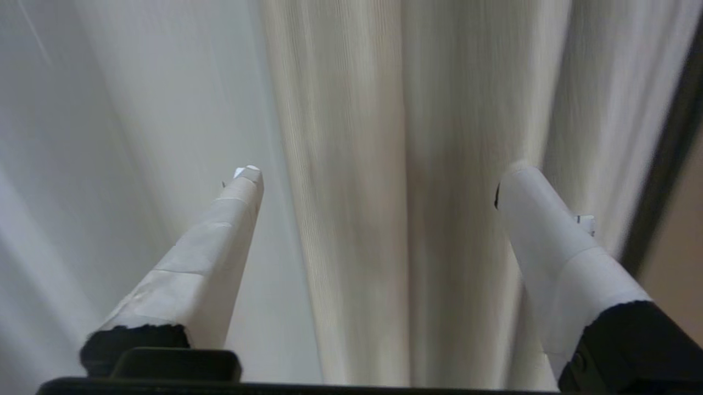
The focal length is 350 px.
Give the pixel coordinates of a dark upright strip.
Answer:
(667, 164)

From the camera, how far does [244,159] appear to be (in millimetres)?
300
